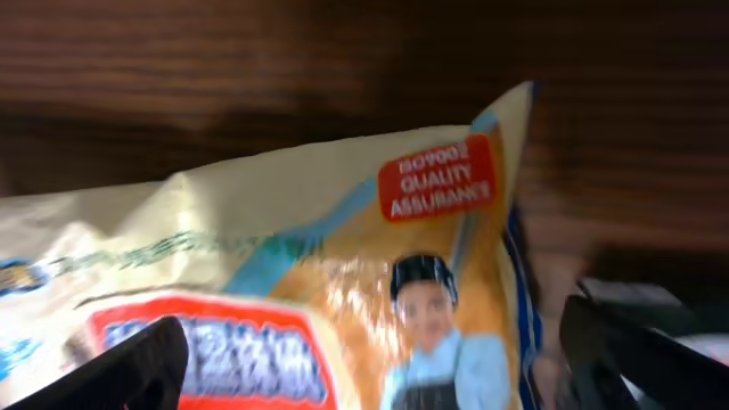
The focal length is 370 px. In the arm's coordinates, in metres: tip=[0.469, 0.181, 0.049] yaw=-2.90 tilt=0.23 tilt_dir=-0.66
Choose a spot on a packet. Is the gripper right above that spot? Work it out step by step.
Packet: pixel (286, 262)
Spot straight below the gripper: (362, 329)
Offset right in the picture: about -0.020 m
Offset up in the picture: about 0.017 m
Picture right, in the arm's axes = (cos(yaw), sin(yaw)) = (cos(-2.90), sin(-2.90)) = (-0.971, -0.239)
Picture up, in the arm's axes = (-sin(yaw), cos(yaw)) = (0.239, -0.971)
Move = offset right * picture right + offset up * picture up = -0.020 * (-0.971, -0.239) + 0.017 * (0.239, -0.971) = (0.023, -0.012) m
Goal = tip + move = (0.469, 0.181) + (0.023, -0.012) = (0.492, 0.169) m
Length of the move = sqrt(0.023^2 + (-0.012)^2) = 0.026 m
Lined up (within 0.02 m)? 0.026 >= 0.02, so no
